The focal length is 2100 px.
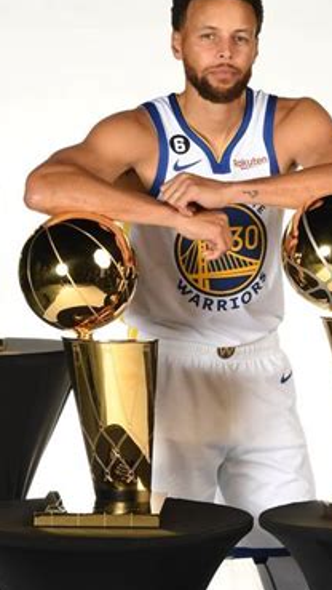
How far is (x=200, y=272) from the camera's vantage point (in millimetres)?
3740

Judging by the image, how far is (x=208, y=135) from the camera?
12.4ft

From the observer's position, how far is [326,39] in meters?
5.40

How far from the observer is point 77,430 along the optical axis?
543 centimetres

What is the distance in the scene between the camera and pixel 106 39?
543 cm

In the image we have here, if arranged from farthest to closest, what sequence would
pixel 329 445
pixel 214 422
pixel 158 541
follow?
pixel 329 445 → pixel 214 422 → pixel 158 541

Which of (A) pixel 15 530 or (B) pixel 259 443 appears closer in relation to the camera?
(A) pixel 15 530

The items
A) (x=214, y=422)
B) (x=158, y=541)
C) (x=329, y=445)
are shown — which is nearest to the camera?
(x=158, y=541)

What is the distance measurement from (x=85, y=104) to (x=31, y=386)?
1.88m

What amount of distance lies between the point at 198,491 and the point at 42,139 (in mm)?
1936

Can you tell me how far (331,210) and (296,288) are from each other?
15 cm

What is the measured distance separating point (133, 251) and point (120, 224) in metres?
0.19

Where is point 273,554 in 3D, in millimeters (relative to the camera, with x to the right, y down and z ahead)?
(191, 458, 3700)

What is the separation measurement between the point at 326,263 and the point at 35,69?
7.81ft

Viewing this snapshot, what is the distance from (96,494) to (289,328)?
2142 mm

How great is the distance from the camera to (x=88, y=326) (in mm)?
3330

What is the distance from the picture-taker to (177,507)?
11.1 ft

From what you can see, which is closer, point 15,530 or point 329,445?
point 15,530

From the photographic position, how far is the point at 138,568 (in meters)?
3.11

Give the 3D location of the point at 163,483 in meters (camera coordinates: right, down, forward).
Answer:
(0.00, 0.34, 3.75)

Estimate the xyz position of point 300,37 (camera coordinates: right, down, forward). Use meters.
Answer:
(0.35, -0.66, 5.40)

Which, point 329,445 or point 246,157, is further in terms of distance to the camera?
point 329,445

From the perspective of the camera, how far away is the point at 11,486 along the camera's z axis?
3772mm
